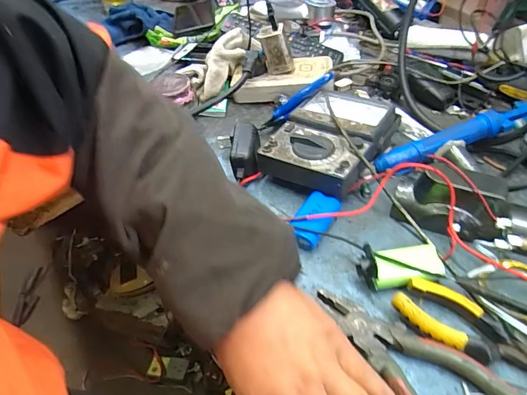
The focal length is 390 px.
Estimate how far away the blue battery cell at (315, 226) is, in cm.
40.4
